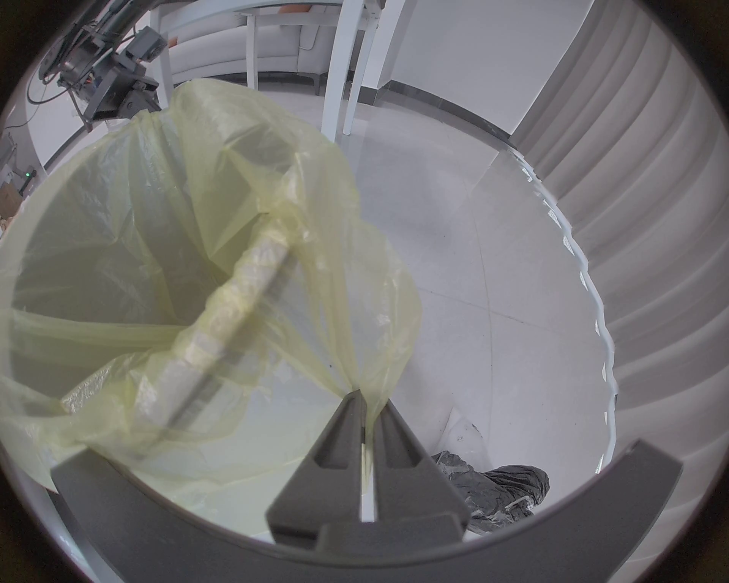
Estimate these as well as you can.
> What's the front-to-back distance from the surface at <499, 452> to the surface at <446, 162>, relative to the camera?
~401 millimetres
> Which would the camera see as farther away: the surface at <424, 358> or the surface at <423, 167>?
the surface at <423, 167>
> I need to know if the surface at <476, 197> is closer than 240 millimetres to the camera. (Y/N)
N
> Say the depth of the surface at <530, 243>.
~543 millimetres
> Any idea how far the surface at <530, 243> is from the surface at <424, 358>?
~599 millimetres
